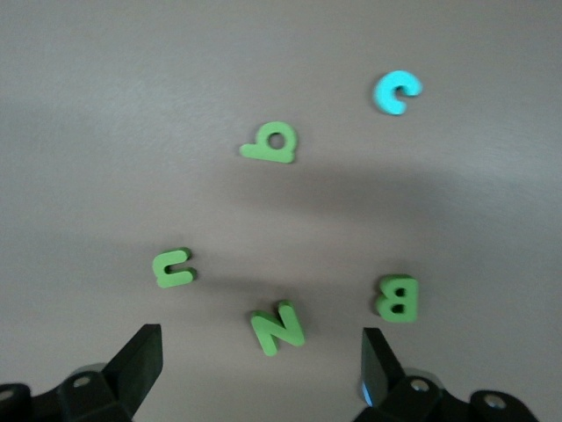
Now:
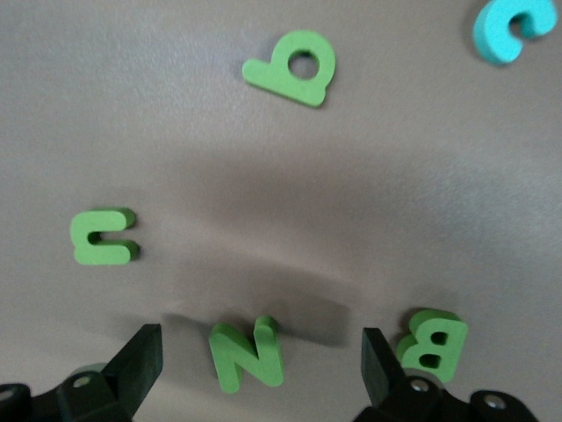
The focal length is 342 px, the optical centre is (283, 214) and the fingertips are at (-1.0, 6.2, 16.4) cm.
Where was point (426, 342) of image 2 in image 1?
[392, 296]
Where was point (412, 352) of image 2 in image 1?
[385, 304]
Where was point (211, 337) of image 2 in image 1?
[252, 319]
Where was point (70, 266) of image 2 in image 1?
[155, 291]
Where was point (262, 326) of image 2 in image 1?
[284, 306]
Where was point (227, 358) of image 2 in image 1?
[265, 332]
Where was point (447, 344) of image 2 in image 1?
[406, 295]
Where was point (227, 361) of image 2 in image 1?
[266, 334]
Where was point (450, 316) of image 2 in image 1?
[404, 276]
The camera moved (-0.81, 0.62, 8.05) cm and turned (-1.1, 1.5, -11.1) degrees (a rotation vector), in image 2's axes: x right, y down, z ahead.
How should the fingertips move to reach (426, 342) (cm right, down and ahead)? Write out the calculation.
Same point in image 1: (392, 296)
Lens distortion: small
Corrected for the turn = (392, 296) rotated by (1.1, -1.5, 11.1) degrees = (365, 307)
Shift in x = 365 − 426 = -61 px
Pixels from centre = 365 − 283 = 82 px
Depth = (focal length × move right − pixels from centre × move ahead) ÷ shift = (342 × (-0.81) − 82 × 8.05) ÷ (-61) = (-277.02 − 660.1) ÷ (-61) = -937.12 ÷ (-61) = 15.4 cm
Right of the camera = (x − centre x) × depth ÷ focal length = (426 − 283) × 15.4 ÷ 342 = 6.4 cm
Down from the camera = (y − centre y) × depth ÷ focal length = (342 − 214) × 15.4 ÷ 342 = 5.8 cm
Offset = (right, down, depth) − fingertips = (6.4, 5.8, 15.4) − (-1.0, 6.2, 16.4) = (7.4, -0.4, -1.0) cm
Between the fingers? no
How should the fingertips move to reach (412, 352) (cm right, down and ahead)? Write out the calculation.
Same point in image 1: (385, 304)
Lens distortion: small
Corrected for the turn = (385, 304) rotated by (1.1, -1.5, 11.1) degrees = (357, 313)
Shift in x = 357 − 412 = -55 px
Pixels from centre = 357 − 283 = 74 px
Depth = (focal length × move right − pixels from centre × move ahead) ÷ shift = (342 × (-0.81) − 74 × 8.05) ÷ (-55) = (-277.02 − 595.7) ÷ (-55) = -872.72 ÷ (-55) = 15.9 cm
Right of the camera = (x − centre x) × depth ÷ focal length = (412 − 283) × 15.9 ÷ 342 = 6.0 cm
Down from the camera = (y − centre y) × depth ÷ focal length = (352 − 214) × 15.9 ÷ 342 = 6.4 cm
Offset = (right, down, depth) − fingertips = (6.0, 6.4, 15.9) − (-1.0, 6.2, 16.4) = (7.0, 0.2, -0.5) cm
Between the fingers? no
